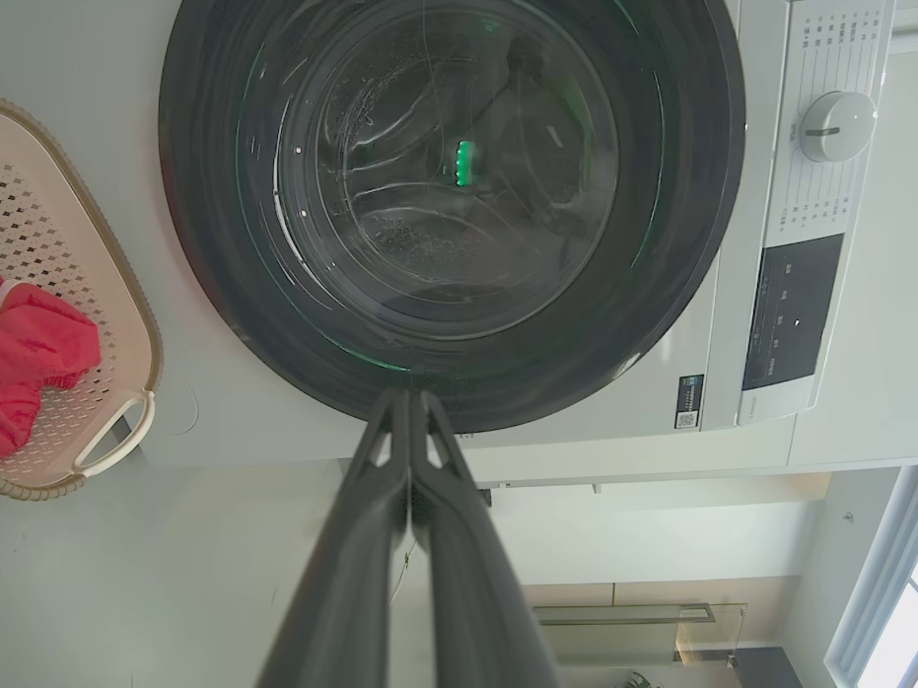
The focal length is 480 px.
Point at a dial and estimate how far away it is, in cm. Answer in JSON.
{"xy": [835, 126], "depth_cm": 33.5}
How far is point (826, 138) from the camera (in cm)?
33.9
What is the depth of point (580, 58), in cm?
35.2
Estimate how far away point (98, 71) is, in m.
0.36
